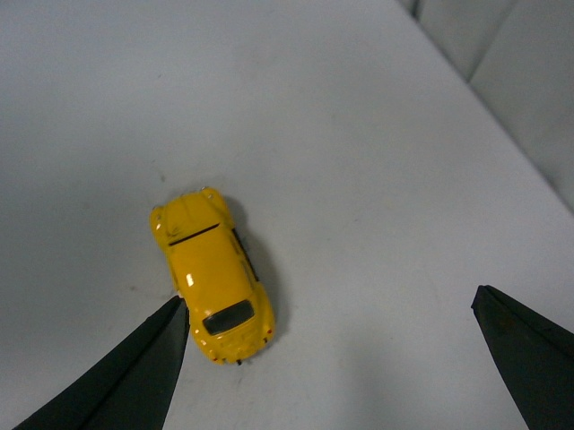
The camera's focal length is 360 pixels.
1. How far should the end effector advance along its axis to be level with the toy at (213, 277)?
6.8 centimetres.
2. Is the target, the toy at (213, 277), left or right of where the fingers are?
Left.
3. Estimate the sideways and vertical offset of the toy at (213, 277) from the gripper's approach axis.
Left: 4.6 centimetres, down: 4.7 centimetres.
